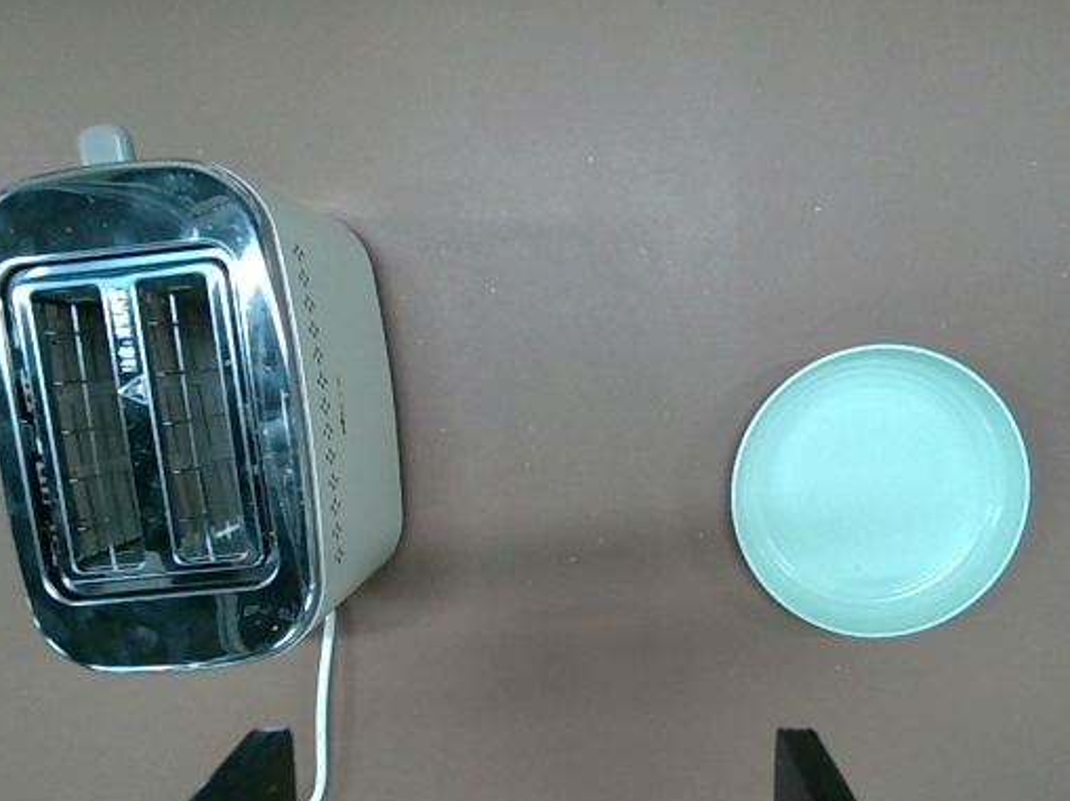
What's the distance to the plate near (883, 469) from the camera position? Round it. Approximately 56 cm.
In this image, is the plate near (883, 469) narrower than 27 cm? Yes
